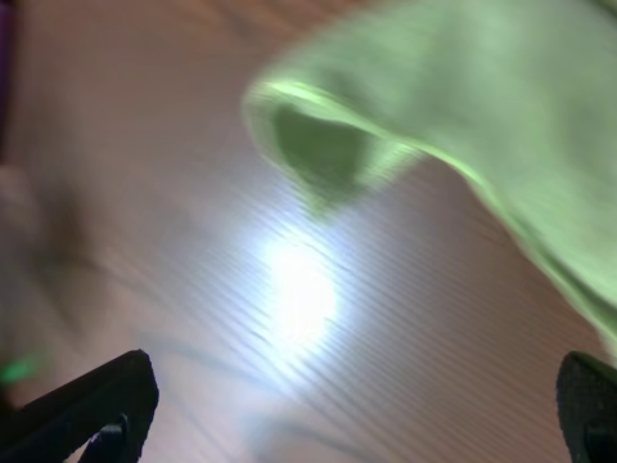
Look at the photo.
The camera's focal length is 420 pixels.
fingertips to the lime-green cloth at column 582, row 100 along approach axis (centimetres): 12
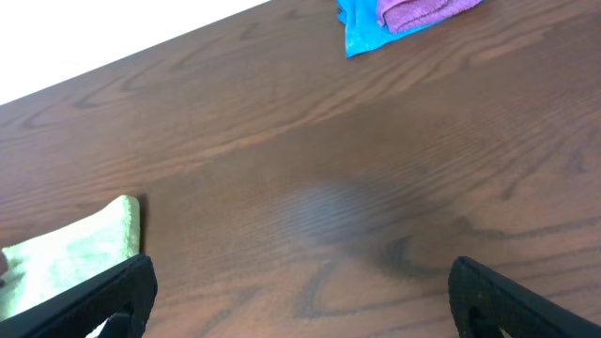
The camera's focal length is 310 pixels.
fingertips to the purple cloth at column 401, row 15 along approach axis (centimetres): 41
